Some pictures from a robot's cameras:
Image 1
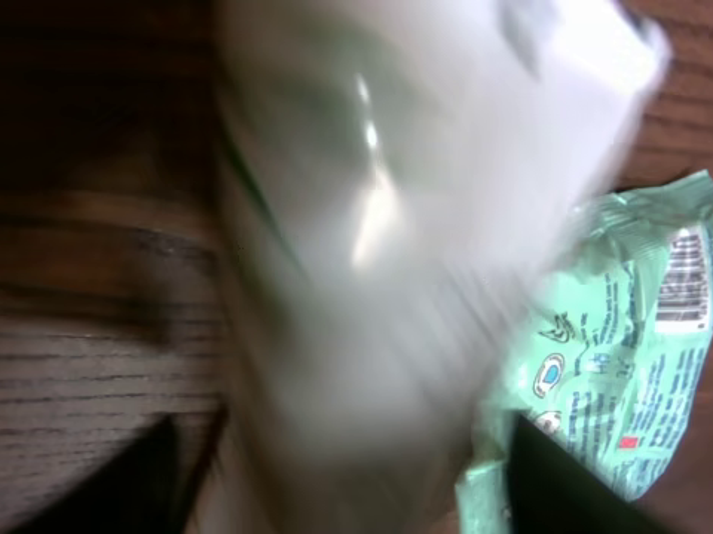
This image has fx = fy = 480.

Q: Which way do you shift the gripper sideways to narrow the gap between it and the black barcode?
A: right
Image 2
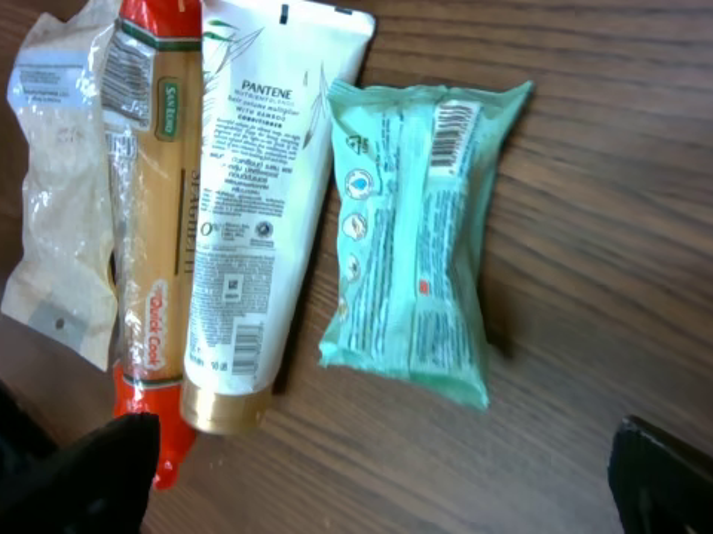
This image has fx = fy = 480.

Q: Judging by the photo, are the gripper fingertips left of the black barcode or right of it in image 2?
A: right
